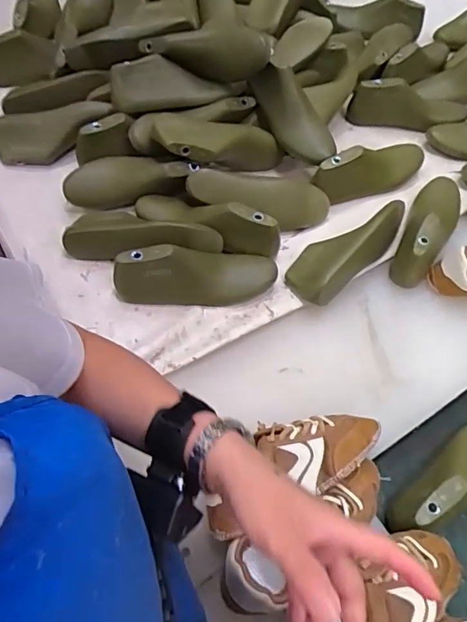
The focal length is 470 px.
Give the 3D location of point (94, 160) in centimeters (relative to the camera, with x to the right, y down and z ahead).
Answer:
(-22.2, -24.1, 74.7)

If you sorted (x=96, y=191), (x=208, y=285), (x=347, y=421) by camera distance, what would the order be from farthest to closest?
(x=96, y=191) → (x=208, y=285) → (x=347, y=421)

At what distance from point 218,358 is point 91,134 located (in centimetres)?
42.4

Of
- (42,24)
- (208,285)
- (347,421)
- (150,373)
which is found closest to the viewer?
(150,373)

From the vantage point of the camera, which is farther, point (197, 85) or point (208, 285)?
point (197, 85)

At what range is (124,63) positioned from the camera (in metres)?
0.757

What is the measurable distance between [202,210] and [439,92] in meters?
0.664

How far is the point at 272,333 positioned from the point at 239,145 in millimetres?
332

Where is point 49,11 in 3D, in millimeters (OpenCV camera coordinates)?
(-384, -624, 971)

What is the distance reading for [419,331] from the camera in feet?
2.409

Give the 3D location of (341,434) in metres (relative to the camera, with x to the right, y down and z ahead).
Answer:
(0.130, 0.148, 0.558)

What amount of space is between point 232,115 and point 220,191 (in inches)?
6.07

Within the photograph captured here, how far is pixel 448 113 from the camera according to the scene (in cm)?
93.2

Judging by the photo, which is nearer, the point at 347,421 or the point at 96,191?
the point at 347,421

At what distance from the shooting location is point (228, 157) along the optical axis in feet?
2.593

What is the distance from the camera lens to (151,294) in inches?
27.01

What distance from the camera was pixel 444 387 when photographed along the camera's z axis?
0.678 m

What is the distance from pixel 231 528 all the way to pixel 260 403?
181mm

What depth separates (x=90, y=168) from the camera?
2.438 feet

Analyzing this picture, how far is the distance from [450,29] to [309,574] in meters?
1.287

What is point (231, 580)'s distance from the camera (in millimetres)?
477

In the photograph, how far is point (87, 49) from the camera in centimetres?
80.1

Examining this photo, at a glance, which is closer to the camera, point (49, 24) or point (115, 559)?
point (115, 559)
